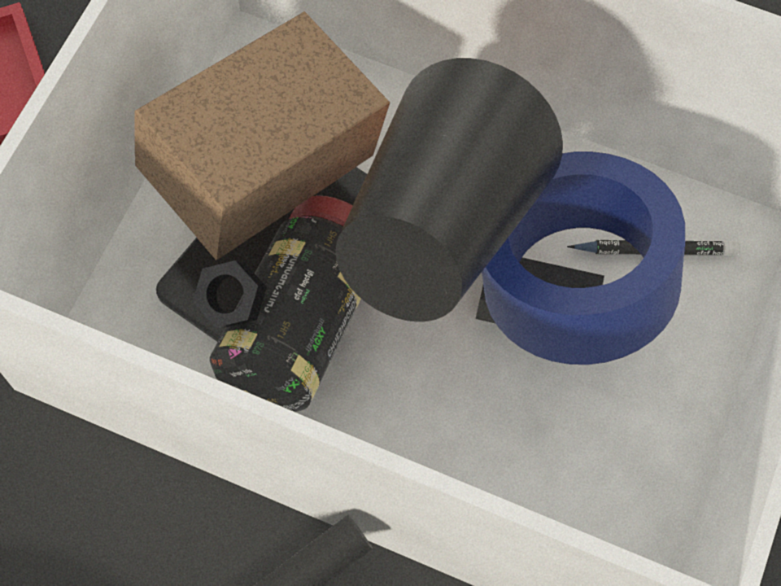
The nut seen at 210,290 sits 66.6 cm from the camera.
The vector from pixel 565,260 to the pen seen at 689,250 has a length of 7.6 cm.
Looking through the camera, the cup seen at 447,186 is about 56.7 cm away.
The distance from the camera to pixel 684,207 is 78.7 cm.
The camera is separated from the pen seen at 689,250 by 76.7 cm.
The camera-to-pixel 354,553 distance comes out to 63.2 cm.
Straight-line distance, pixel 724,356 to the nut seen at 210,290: 31.1 cm.
